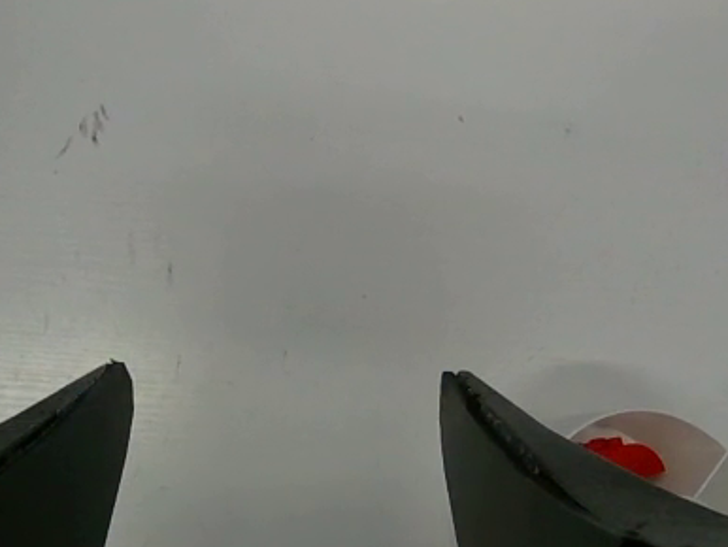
[INFO] more remote of the spot at pixel <651, 6> and the spot at pixel <246, 366>: the spot at pixel <651, 6>
[INFO] the spot at pixel <727, 16> camera distance: 61cm
[INFO] the spot at pixel <438, 306> distance from viewpoint: 48cm
